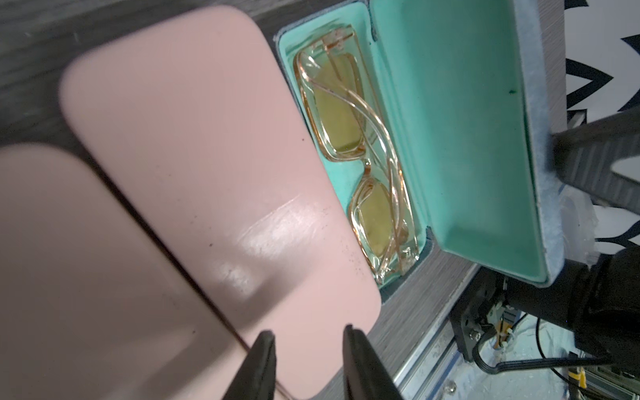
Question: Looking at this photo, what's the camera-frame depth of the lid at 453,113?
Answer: 14.4 cm

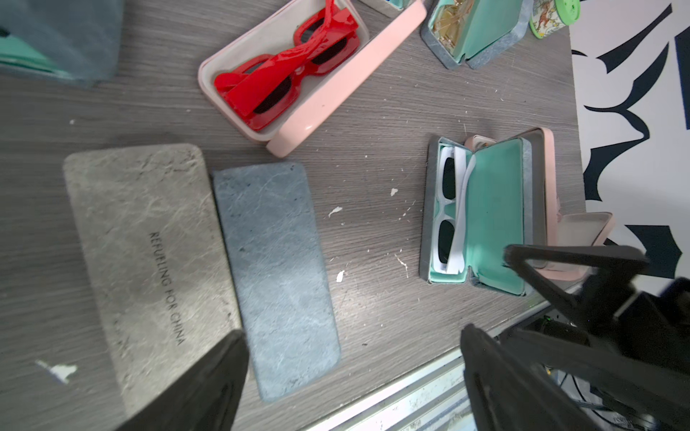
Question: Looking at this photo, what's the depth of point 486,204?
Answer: 29.2 cm

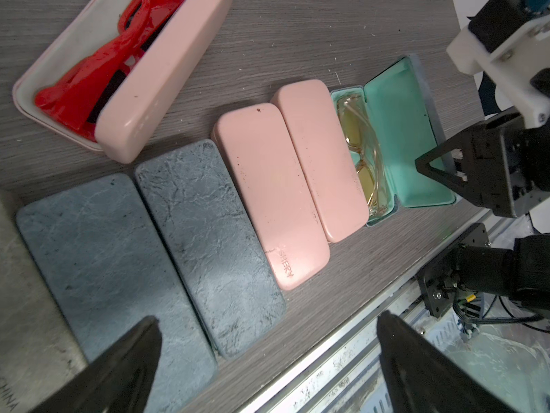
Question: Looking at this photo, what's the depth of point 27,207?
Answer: 13.2 cm

